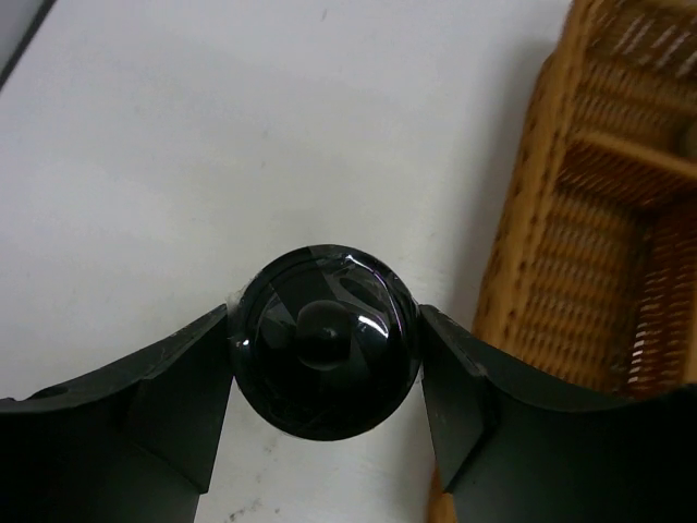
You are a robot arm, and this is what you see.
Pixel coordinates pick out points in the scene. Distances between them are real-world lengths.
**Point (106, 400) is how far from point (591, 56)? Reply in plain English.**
The distance of point (591, 56) from point (106, 400) is about 37.4 cm.

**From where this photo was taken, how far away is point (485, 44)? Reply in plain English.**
The camera sees point (485, 44) at a depth of 32.8 cm.

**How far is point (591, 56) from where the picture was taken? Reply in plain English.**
From the look of it, point (591, 56) is 31.0 cm from the camera.

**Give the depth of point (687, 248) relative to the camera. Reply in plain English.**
Measured from the camera, point (687, 248) is 24.4 cm away.

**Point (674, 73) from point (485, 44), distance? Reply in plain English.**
As the crow flies, point (674, 73) to point (485, 44) is 13.6 cm.

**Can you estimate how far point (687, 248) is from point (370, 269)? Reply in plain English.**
A string stretched from point (370, 269) to point (687, 248) would measure 21.9 cm.

